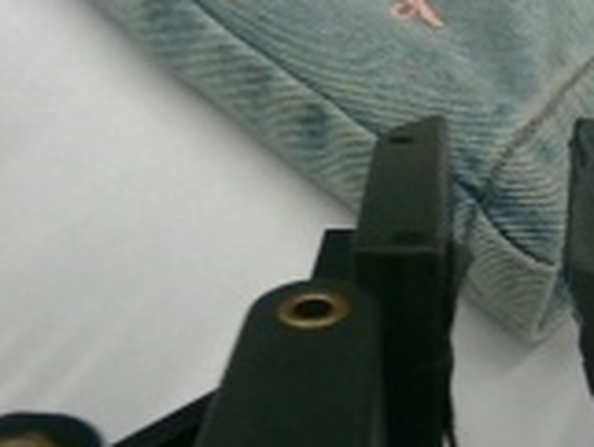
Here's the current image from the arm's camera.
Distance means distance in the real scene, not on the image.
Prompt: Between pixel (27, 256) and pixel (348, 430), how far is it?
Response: ~0.13m

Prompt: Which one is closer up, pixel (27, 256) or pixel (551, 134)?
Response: Pixel (551, 134)

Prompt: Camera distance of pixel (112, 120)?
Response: ~0.20m

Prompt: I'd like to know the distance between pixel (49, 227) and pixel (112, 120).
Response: ~0.03m

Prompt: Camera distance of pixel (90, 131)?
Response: ~0.20m

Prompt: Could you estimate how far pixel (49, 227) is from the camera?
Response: ~0.18m

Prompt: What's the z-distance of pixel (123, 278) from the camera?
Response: ~0.17m

